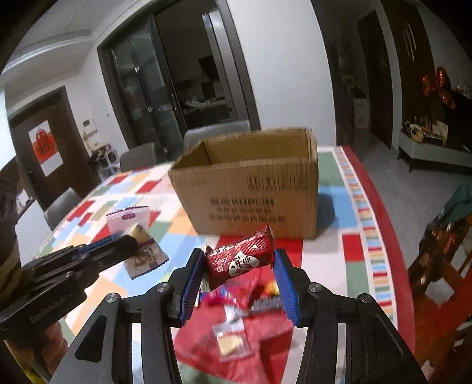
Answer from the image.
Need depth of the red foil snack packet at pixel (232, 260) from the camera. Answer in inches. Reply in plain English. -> From the viewpoint of this photo, the red foil snack packet at pixel (232, 260) is 4.5 inches away.
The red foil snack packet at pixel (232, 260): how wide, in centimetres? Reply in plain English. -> A gripper closing on the red foil snack packet at pixel (232, 260) needs an opening of about 2.1 centimetres.
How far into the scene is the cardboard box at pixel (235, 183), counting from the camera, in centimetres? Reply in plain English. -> Looking through the camera, the cardboard box at pixel (235, 183) is about 25.5 centimetres away.
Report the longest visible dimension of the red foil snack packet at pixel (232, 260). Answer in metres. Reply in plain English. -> The length of the red foil snack packet at pixel (232, 260) is about 0.048 metres.
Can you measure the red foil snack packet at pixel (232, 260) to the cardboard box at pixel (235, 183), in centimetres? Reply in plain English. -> Measured point to point, the red foil snack packet at pixel (232, 260) and the cardboard box at pixel (235, 183) are 15.4 centimetres apart.
